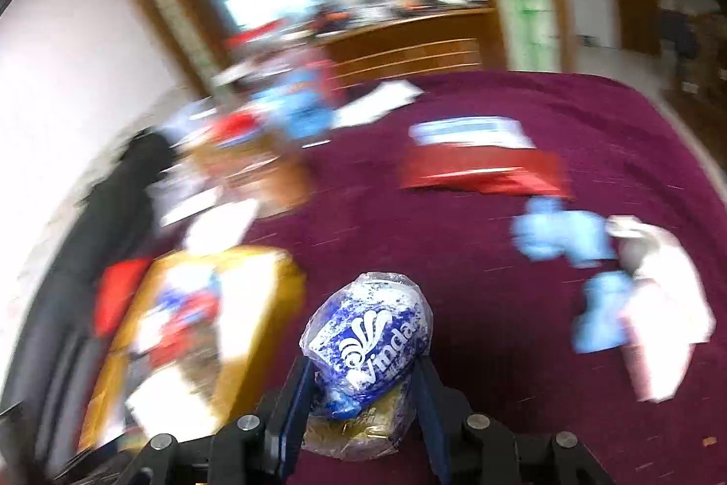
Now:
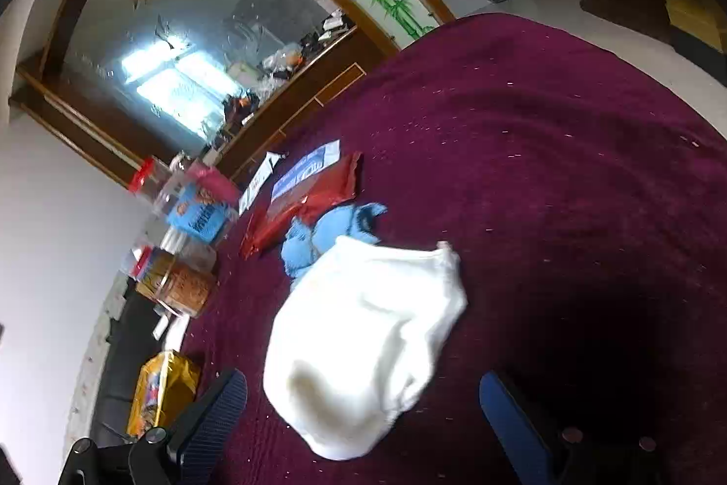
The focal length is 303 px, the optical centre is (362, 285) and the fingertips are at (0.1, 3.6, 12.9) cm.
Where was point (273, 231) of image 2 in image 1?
[458, 178]
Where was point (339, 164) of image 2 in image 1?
[540, 156]
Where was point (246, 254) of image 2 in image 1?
[407, 183]
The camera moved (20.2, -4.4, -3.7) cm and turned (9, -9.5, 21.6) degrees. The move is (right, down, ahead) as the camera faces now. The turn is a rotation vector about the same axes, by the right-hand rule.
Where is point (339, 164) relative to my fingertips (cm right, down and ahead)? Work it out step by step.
Match in image 1: (540, 156)
Lens distortion: too large to triangulate
Depth ≈ 29.7 cm
Right of the camera ≈ -2.5 cm
Down from the camera ≈ -12.5 cm
From the fingertips = (right, down, depth) − fingertips = (-2.5, -12.5, 29.7) − (0.1, 3.6, 12.9) = (-2.6, -16.1, 16.8) cm
Would the fingertips close on that exact spot? no
